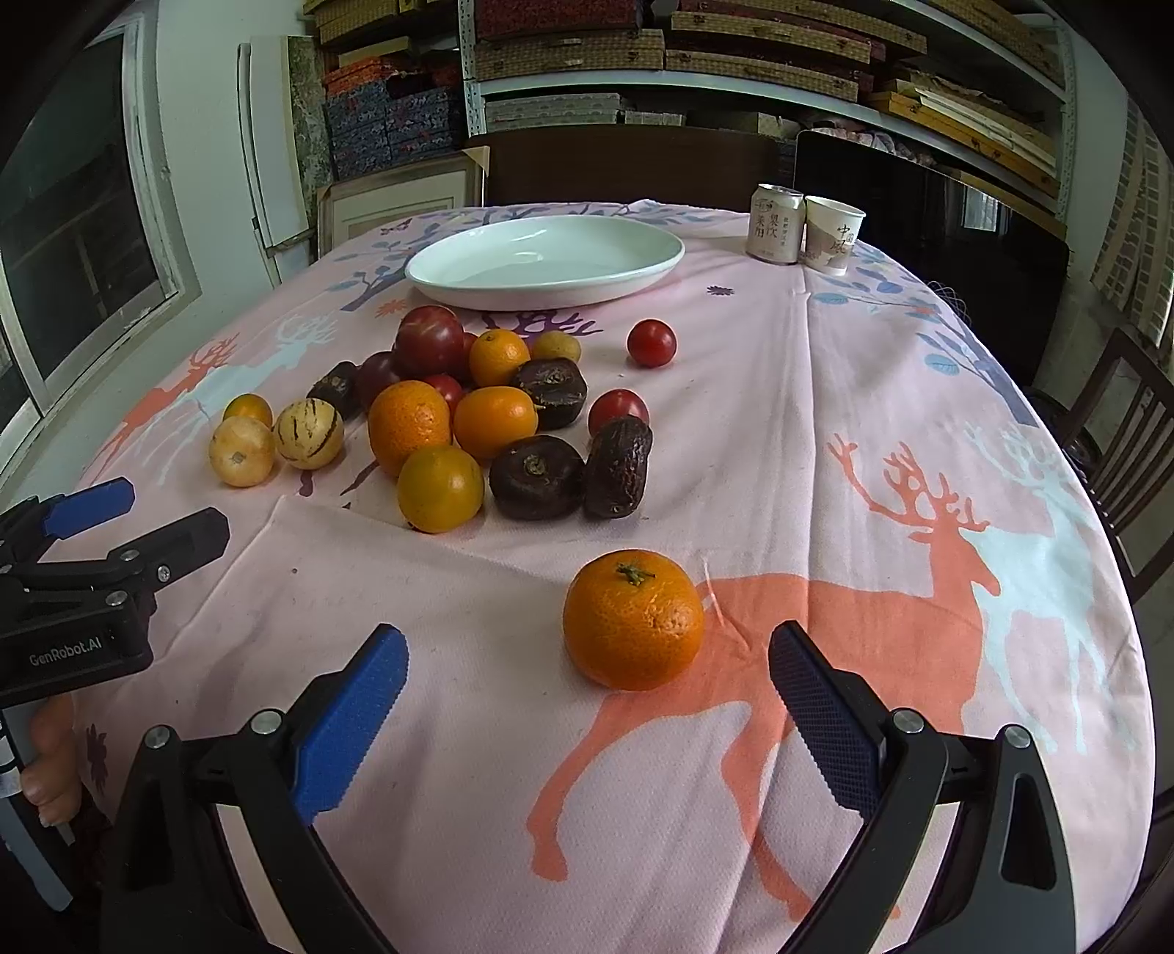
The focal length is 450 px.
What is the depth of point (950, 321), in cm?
32.5
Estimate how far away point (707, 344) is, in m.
0.295
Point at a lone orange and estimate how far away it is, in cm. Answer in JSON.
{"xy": [633, 621], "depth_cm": 12.2}
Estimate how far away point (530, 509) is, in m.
0.186
